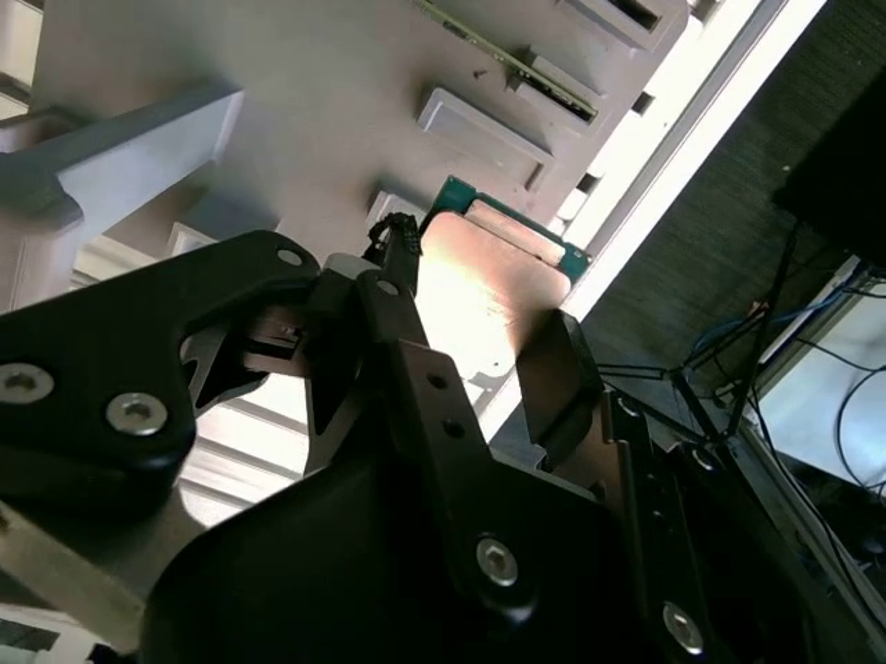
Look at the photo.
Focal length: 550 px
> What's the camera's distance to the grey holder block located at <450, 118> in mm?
219 millimetres
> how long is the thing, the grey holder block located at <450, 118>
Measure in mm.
57 millimetres
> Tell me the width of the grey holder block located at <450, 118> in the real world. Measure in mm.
17 millimetres
